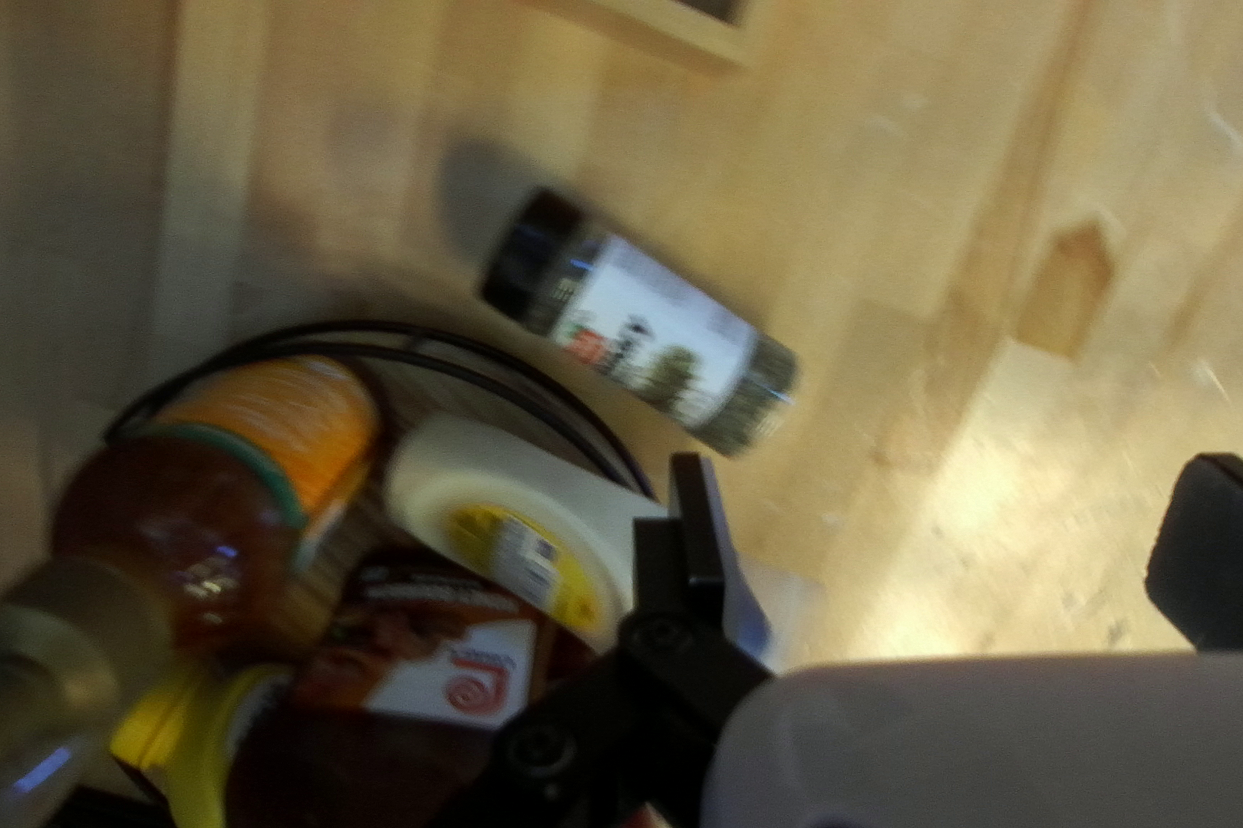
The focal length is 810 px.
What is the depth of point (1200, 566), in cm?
13.8
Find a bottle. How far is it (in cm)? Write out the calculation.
Location: (577, 286)
Edges: (505, 237), (778, 413)
Size in the image = sqrt((778 - 505)^2 + (413 - 237)^2) = 325 px
Actual size: about 10.6 cm
Distance = focal length * actual size / size in the image = 810 * 10.6 / 325 = 26.4 cm
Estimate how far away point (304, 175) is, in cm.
29.0
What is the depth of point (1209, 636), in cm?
13.6
